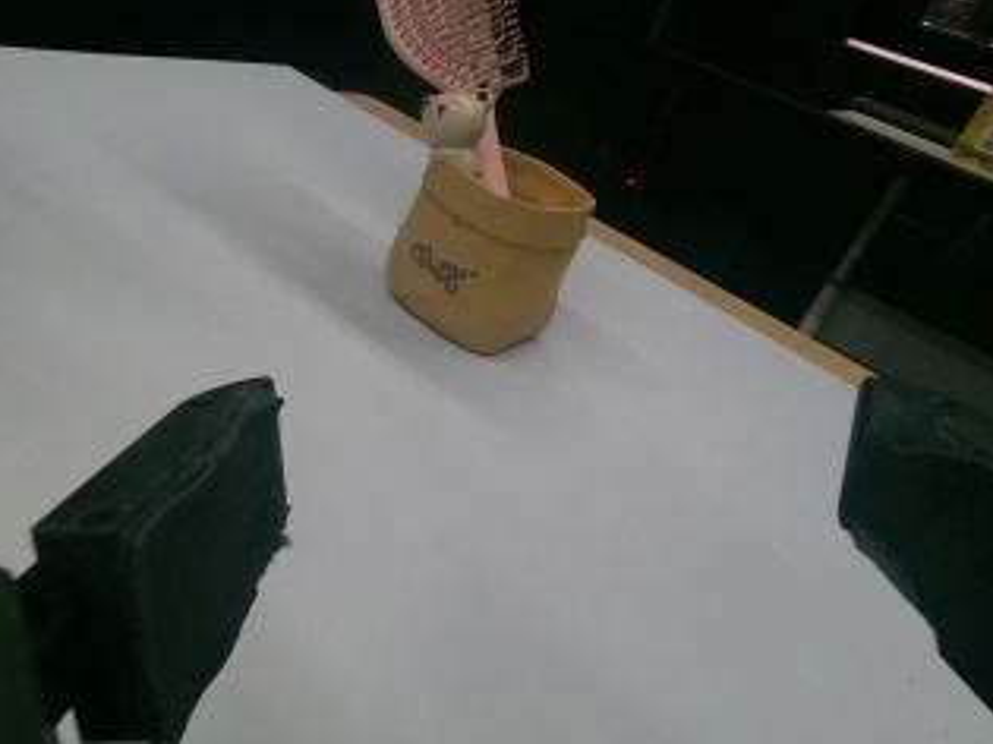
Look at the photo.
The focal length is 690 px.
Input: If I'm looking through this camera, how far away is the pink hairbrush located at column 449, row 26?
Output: 12.5 inches
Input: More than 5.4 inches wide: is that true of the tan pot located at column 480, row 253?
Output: no
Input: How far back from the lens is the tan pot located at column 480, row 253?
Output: 11.7 inches
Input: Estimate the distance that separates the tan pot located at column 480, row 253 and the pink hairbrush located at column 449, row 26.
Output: 4.4 inches
